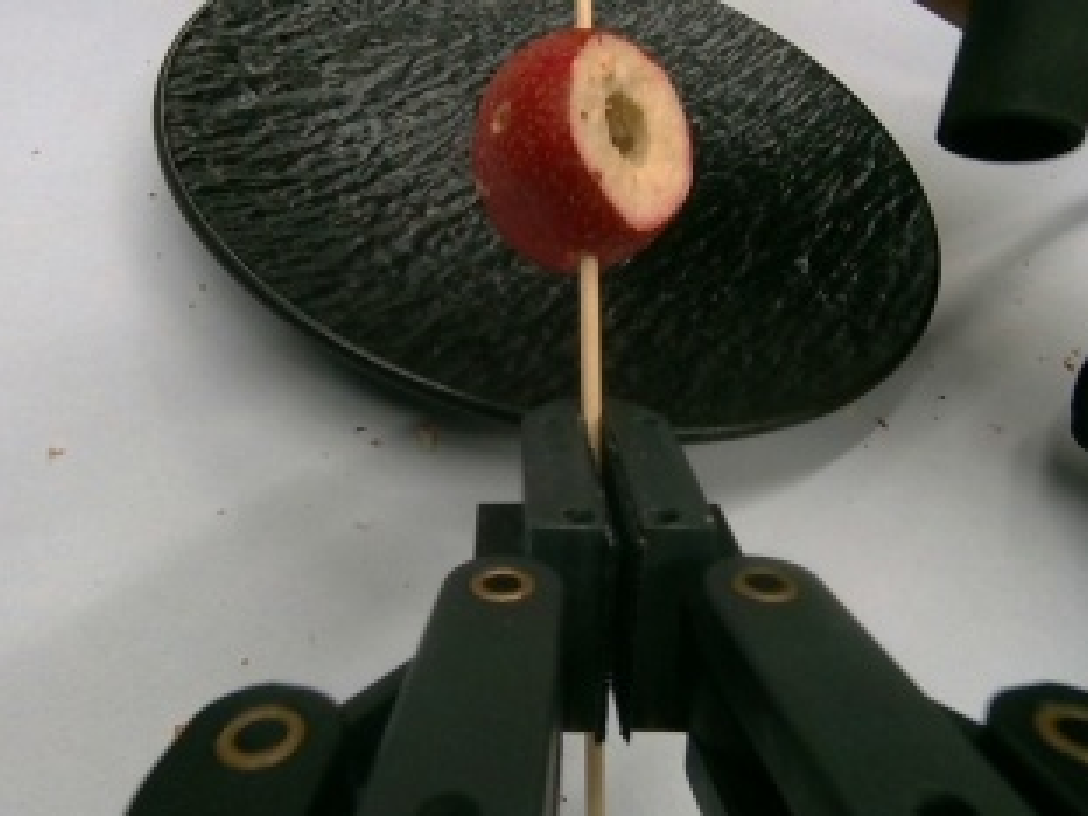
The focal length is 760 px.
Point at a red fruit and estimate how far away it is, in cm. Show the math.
Pixel: (578, 127)
Edges: (477, 174), (684, 122)
Apparent size = √((684 - 477)² + (174 - 122)²) = 213 px
Actual size ≈ 2.6 cm
Depth = focal length · actual size / apparent size = 760 · 2.6 / 213 = 9.3 cm
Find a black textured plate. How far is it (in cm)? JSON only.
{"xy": [316, 96], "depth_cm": 20.4}
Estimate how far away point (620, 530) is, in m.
0.08
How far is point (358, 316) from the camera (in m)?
0.15
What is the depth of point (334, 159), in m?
0.19
